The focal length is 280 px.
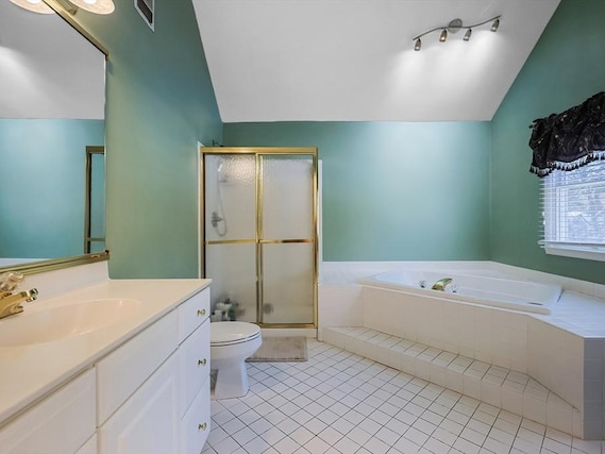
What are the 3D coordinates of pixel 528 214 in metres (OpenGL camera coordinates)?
(2.26, 0.13, -2.83)

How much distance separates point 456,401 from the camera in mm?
1787

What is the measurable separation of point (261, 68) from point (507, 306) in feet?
9.90

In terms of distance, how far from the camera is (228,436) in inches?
59.4

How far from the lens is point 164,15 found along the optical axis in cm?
194

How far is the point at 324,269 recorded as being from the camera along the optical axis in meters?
3.42

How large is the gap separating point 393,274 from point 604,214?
65.6 inches

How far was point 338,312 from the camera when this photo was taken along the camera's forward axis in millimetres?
2677

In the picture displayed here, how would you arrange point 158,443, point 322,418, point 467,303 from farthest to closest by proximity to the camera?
point 467,303
point 322,418
point 158,443

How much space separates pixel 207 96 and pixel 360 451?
10.3ft

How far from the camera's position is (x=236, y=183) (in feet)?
9.12

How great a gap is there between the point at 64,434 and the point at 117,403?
0.16 m

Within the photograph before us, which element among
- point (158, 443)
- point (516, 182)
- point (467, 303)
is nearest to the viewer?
point (158, 443)

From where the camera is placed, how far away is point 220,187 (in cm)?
277

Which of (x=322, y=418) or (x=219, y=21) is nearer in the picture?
(x=322, y=418)

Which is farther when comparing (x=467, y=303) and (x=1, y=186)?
(x=467, y=303)

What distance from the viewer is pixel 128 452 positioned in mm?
753

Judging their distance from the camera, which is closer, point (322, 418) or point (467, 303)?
point (322, 418)

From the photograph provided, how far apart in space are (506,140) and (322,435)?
11.1 ft

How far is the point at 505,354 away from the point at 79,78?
9.31 feet

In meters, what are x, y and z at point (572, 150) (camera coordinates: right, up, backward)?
(2.08, 0.59, -2.19)

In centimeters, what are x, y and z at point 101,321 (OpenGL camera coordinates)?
(-71, -34, -101)

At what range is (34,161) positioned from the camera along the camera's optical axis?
40.2 inches
